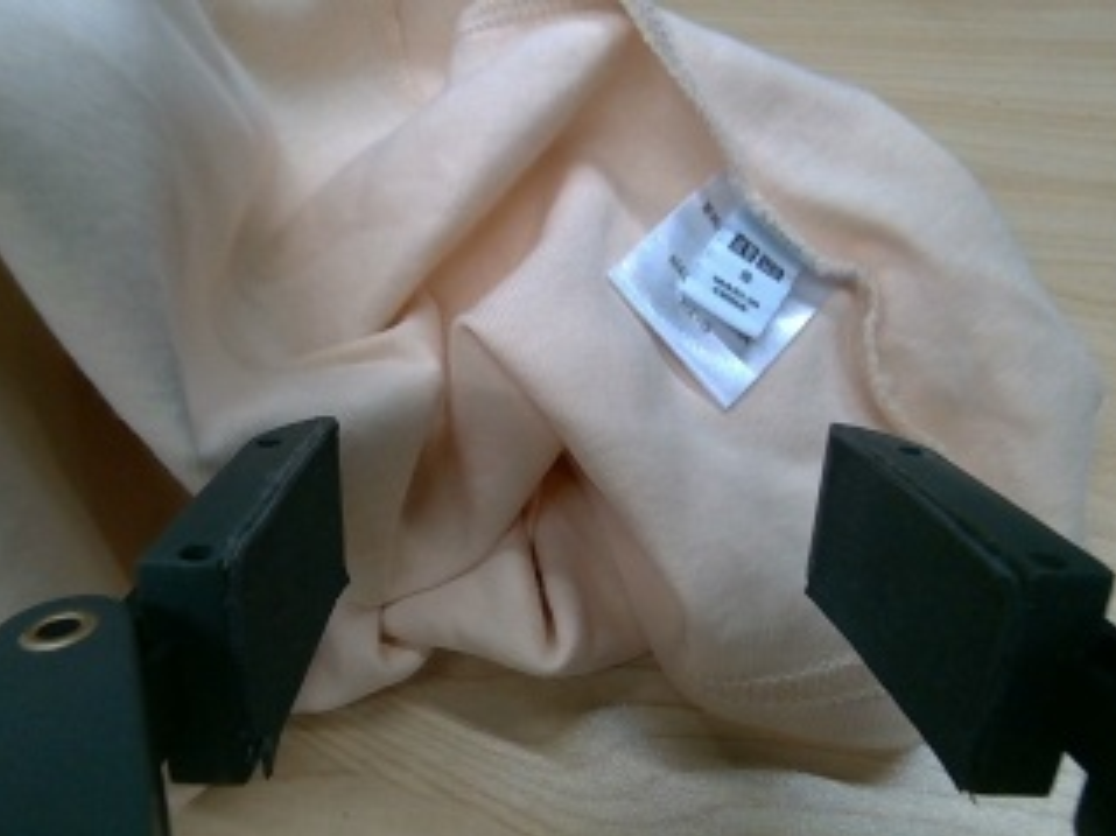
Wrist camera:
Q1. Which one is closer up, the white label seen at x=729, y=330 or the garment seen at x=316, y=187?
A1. In the depth comparison of the white label seen at x=729, y=330 and the garment seen at x=316, y=187, the closer one is the white label.

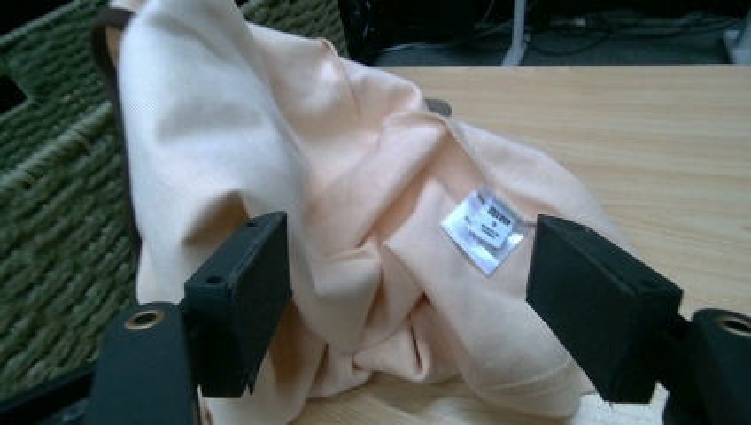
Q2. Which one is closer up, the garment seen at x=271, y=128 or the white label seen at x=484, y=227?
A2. In the depth comparison of the garment seen at x=271, y=128 and the white label seen at x=484, y=227, the closer one is the garment.

